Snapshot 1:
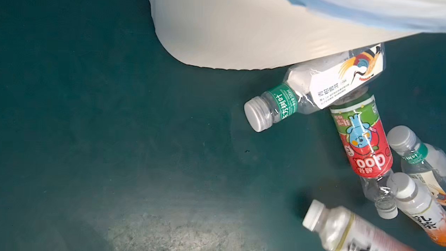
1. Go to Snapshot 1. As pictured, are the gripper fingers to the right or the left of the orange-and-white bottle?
Left.
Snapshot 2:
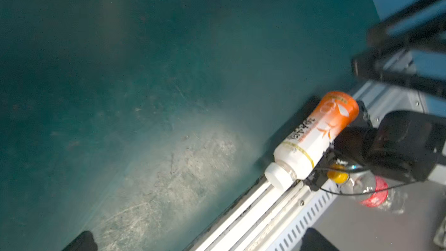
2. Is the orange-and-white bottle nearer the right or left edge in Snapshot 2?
Right.
